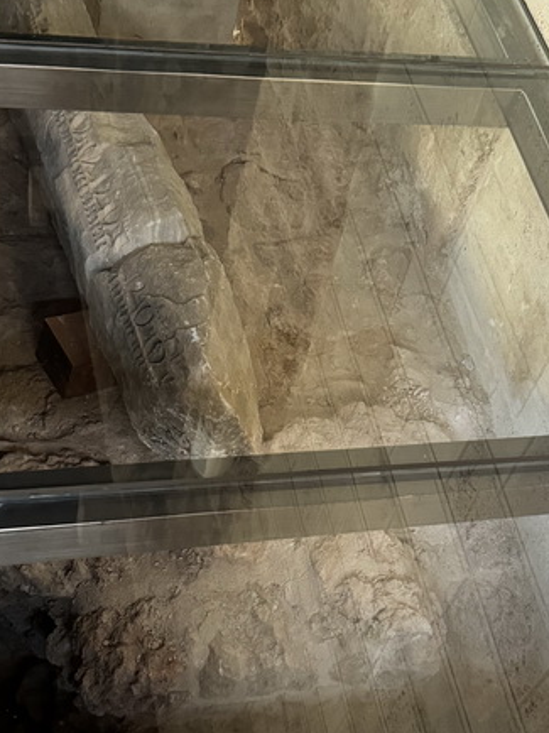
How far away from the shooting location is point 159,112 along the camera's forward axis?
1572 millimetres

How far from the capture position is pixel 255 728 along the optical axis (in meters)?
1.08

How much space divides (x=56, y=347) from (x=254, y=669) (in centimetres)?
41

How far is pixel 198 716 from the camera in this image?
3.56 feet

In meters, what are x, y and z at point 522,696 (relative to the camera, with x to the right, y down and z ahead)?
(0.27, 0.36, 1.25)

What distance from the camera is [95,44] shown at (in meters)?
1.59

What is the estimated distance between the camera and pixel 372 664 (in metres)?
1.16

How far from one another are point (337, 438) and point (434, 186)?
515 mm

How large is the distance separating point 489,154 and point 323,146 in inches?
9.5

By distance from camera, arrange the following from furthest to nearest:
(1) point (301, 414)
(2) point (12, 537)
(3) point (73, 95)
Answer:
(3) point (73, 95) → (1) point (301, 414) → (2) point (12, 537)

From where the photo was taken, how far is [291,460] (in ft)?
4.02

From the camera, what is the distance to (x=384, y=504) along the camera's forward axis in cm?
123

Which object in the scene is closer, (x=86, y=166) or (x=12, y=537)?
(x=12, y=537)

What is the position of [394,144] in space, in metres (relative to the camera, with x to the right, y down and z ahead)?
(0.17, -0.30, 1.66)

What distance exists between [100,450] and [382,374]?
0.38 meters

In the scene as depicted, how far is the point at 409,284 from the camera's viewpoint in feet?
5.16

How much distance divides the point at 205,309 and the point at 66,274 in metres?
0.16

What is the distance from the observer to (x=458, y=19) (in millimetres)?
1825

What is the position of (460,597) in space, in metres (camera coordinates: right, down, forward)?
(0.20, 0.24, 1.23)

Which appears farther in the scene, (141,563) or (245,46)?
(245,46)

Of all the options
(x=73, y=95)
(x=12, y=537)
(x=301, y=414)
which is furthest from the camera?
(x=73, y=95)

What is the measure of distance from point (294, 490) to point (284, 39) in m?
0.77
